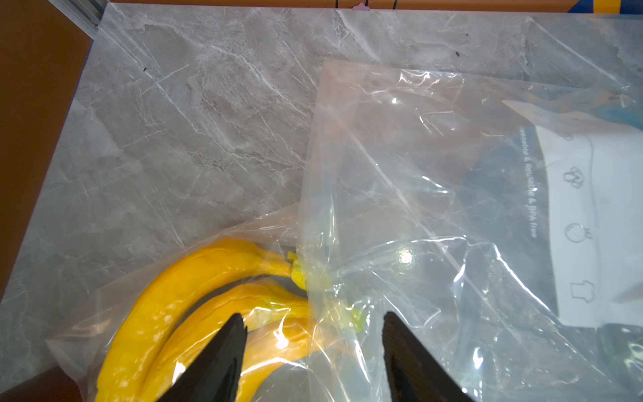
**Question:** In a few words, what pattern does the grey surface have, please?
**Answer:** Marble-like, with pale veins

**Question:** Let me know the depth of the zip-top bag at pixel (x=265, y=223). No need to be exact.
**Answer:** 0.22 m.

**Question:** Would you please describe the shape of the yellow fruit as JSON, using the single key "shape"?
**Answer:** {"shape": "long and curved"}

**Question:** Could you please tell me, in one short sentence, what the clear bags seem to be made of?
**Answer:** They seem to be made of thin, transparent plastic.

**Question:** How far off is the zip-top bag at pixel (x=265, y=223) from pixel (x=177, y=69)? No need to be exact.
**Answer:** 0.20 m.

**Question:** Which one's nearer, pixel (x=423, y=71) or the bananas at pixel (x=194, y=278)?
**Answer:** The bananas at pixel (x=194, y=278).

